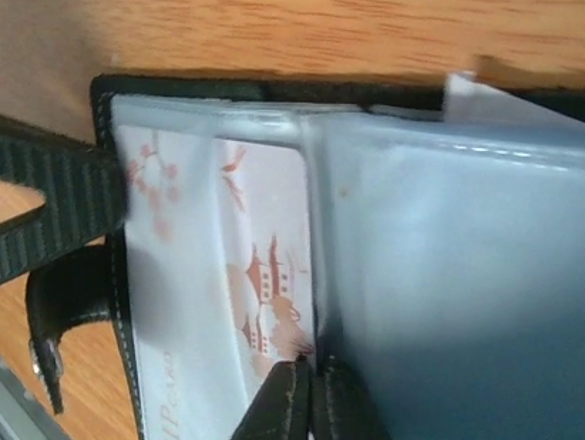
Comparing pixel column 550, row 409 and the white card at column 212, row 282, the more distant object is the white card at column 212, row 282.
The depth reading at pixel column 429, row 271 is 3 inches.
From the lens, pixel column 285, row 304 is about 4 inches away.
